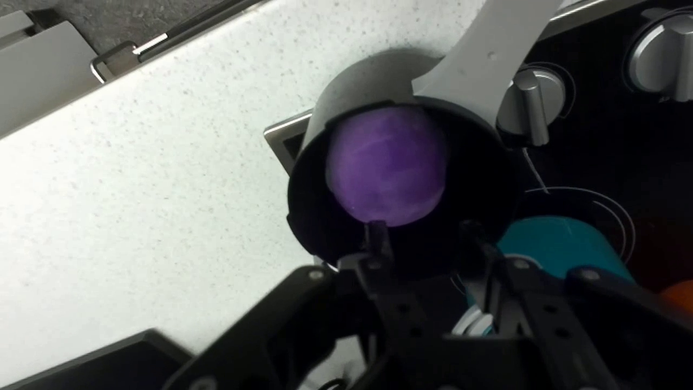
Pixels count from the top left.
the white counter located at (x=190, y=174) z-depth: 30.4 cm
Euclidean distance the spot at pixel (x=218, y=257) to the white counter located at (x=190, y=174): 9.3 cm
Euclidean the spot at pixel (x=354, y=33)–the spot at pixel (x=530, y=109): 11.0 cm
depth at the spot at pixel (x=530, y=109): 22.7 cm
the spot at pixel (x=359, y=177) distance to camera: 21.3 cm
the spot at pixel (x=137, y=319) z distance from camera: 43.1 cm
the spot at pixel (x=296, y=130) or the spot at pixel (x=413, y=88) in front: the spot at pixel (x=413, y=88)
